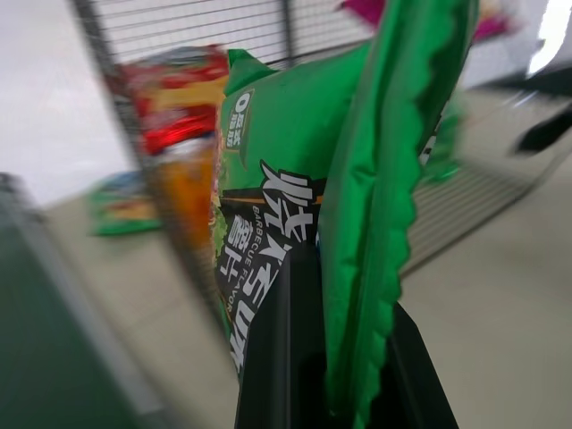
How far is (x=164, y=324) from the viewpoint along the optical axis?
0.38 metres

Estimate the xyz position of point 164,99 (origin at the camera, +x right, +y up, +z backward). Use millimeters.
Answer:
(-91, 91, -269)

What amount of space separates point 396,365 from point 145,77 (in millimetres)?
316

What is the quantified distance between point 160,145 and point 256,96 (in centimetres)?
16.0

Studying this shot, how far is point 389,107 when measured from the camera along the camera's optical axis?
6.1 centimetres

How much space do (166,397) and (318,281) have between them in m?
0.30

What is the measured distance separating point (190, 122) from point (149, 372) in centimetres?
23.8

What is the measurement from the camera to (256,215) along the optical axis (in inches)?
4.82

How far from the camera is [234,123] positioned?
135mm

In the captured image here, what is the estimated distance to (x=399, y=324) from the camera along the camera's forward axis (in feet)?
0.23

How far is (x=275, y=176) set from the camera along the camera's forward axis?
106 mm

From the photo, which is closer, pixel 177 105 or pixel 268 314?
pixel 268 314

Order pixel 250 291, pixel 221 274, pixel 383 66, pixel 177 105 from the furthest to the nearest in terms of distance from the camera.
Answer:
pixel 177 105 → pixel 221 274 → pixel 250 291 → pixel 383 66

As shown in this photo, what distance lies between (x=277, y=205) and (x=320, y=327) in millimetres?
49

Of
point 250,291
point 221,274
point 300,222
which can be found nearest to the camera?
point 300,222

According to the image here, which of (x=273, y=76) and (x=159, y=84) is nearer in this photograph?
(x=273, y=76)

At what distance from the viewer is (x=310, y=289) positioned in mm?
71

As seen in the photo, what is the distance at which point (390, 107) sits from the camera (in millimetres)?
61

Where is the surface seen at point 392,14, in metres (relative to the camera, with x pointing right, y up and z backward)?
(0.019, 0.035, -0.060)

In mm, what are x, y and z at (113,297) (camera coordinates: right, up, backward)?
(-211, -98, -432)

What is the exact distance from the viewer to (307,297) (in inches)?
2.73

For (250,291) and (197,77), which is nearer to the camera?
(250,291)

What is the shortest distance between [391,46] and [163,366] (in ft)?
1.16
